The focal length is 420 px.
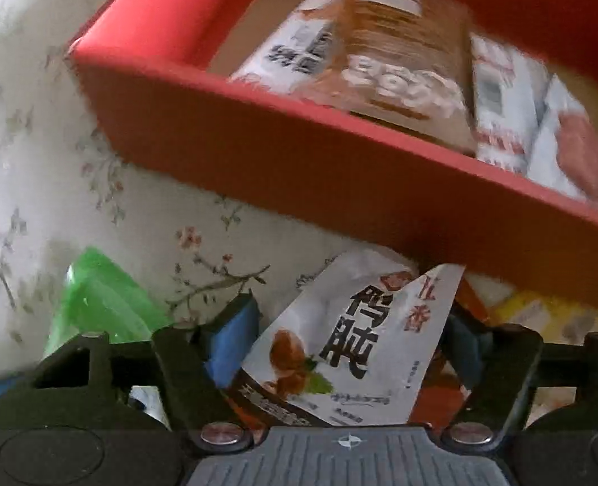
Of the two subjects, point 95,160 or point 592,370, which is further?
point 95,160

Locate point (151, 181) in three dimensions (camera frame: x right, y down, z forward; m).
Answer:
(-0.065, -0.026, 0.177)

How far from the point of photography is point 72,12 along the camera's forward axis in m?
0.208

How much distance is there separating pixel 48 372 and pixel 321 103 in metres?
0.137

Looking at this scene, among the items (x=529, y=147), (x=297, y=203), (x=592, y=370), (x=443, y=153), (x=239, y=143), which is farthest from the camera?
(x=529, y=147)

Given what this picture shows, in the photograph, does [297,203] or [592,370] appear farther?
[297,203]

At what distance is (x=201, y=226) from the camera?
0.172 meters

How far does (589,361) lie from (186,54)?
0.202 meters

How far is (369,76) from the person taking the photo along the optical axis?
0.170 metres

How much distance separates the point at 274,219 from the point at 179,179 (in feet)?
0.146

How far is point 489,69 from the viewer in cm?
20.2

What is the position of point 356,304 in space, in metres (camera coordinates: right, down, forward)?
(0.018, 0.020, 0.134)

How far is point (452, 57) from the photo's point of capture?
186 mm

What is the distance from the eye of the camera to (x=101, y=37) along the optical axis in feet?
0.408

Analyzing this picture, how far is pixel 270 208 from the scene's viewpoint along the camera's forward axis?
0.562ft

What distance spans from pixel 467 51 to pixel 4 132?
0.258 m

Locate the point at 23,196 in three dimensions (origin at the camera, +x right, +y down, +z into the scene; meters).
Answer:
(-0.133, -0.019, 0.171)

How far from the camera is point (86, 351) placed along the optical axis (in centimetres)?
8.4

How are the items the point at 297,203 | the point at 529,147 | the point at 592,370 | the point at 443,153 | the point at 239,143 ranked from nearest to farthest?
the point at 592,370
the point at 443,153
the point at 239,143
the point at 297,203
the point at 529,147

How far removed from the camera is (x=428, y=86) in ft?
0.567

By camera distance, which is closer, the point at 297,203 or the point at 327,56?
the point at 297,203

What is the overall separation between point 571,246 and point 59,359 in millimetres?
153
